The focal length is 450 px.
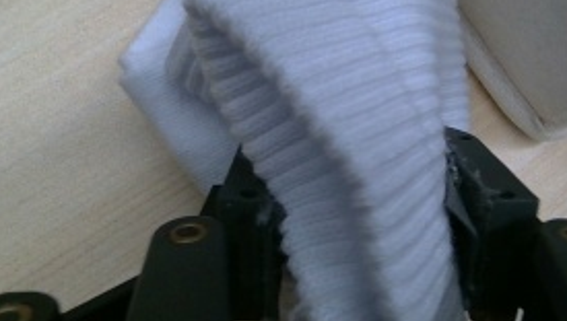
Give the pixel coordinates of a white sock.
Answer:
(335, 99)

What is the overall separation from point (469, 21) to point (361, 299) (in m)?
0.088

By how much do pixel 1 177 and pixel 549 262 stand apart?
120mm

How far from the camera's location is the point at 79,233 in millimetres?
114

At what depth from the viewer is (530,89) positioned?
115mm

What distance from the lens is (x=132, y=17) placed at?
124mm

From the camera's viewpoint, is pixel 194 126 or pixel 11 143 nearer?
pixel 194 126

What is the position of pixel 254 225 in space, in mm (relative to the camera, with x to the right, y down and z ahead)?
(-5, 11, 76)

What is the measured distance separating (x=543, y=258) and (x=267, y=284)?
0.146 feet

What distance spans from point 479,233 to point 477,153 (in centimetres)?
1.8

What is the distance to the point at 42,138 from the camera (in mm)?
117

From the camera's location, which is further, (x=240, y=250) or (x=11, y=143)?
(x=11, y=143)

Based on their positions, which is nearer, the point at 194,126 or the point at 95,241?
the point at 194,126

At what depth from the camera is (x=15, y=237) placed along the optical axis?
11.3 cm

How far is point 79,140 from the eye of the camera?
11.8cm

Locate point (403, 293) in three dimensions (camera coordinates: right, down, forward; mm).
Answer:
(19, 21, 72)

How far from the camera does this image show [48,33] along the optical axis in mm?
121

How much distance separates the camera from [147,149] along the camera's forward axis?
11.9cm
